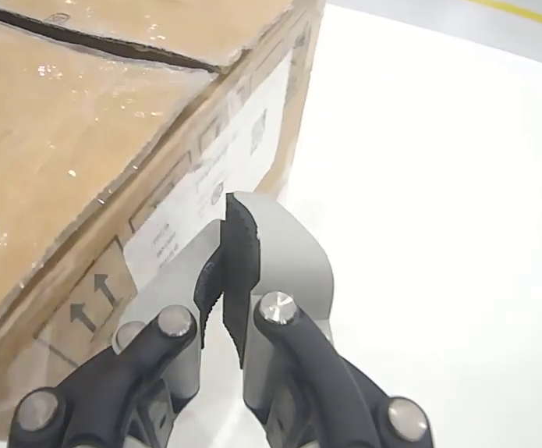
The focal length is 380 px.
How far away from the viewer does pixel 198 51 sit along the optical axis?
13.2 centimetres

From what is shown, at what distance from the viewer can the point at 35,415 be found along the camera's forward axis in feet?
0.213

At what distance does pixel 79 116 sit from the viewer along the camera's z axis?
10.9cm

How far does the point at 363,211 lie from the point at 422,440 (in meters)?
0.249

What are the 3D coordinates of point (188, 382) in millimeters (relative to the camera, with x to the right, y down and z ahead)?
(-20, 38, 87)

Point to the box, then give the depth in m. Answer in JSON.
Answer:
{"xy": [161, 204], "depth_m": 0.121}

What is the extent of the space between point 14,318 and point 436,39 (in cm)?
52.1

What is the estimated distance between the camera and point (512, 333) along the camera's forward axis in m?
0.268

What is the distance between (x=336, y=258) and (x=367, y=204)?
0.196 feet

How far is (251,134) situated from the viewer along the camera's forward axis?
17.2 cm

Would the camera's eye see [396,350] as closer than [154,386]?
No

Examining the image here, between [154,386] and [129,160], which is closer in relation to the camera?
[154,386]

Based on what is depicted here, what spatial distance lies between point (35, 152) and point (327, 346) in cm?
9.3

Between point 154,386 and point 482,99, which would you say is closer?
point 154,386

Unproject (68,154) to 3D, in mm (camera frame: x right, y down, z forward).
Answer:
(-58, -19, 100)

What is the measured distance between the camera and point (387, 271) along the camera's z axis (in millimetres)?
284

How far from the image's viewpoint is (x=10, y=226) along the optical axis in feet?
0.282

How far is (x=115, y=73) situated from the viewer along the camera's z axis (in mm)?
121
